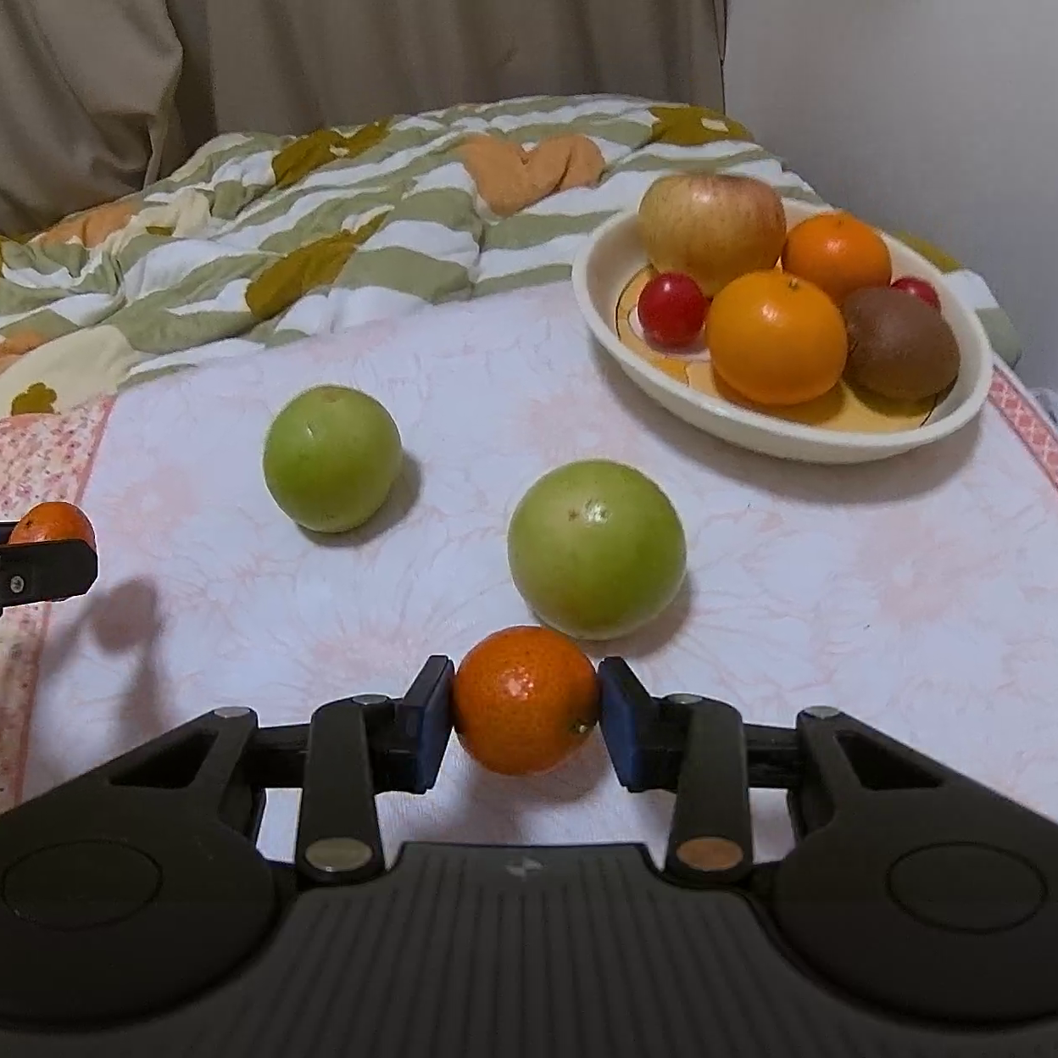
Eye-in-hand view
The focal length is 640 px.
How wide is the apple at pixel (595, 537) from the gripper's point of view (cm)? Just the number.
5.1

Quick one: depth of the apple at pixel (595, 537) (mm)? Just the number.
169

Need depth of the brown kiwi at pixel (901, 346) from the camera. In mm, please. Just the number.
222

